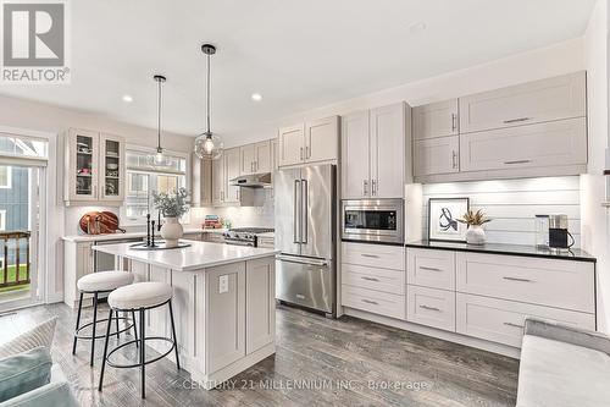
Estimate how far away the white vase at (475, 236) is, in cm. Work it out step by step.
Opposite edges: (465, 234), (485, 234)
Physical span ≈ 20.7 cm
Apparent span = 485 - 465 = 20 px
Focal length ≈ 300 px
Depth = focal length × physical span / apparent span = 300 × 20.7 / 20 = 310.5 cm
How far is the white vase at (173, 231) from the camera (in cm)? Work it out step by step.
Opposite edges: (171, 217), (171, 247)
Physical span ≈ 29.9 cm
Apparent span = 247 - 217 = 30 px
Depth = focal length × physical span / apparent span = 300 × 29.9 / 30 = 299.0 cm
